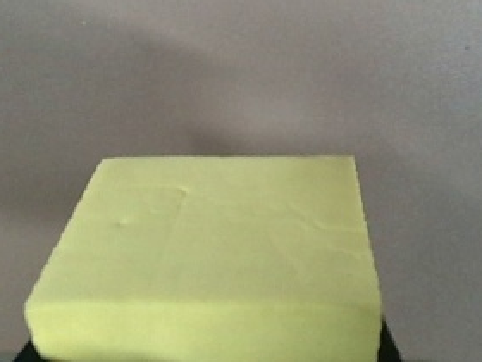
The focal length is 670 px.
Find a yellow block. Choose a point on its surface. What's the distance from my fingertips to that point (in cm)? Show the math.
Where the fingertips would meet: pixel (221, 340), depth: about 16.4 cm
Yellow block: pixel (202, 309), depth: about 11.3 cm
Ahead = object depth - fingertip depth = 11.3 - 16.4 = -5.1 cm
Right of the fingertips: about 0.0 cm
Down from the fingertips: about -2.5 cm
Straight-line distance = sqrt(ahead^2 + right^2 + down^2) = sqrt((-5.1)^2 + 0.0^2 + (-2.5)^2) = 5.7 cm
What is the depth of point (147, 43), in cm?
22.8
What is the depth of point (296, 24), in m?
0.228
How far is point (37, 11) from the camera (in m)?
0.225
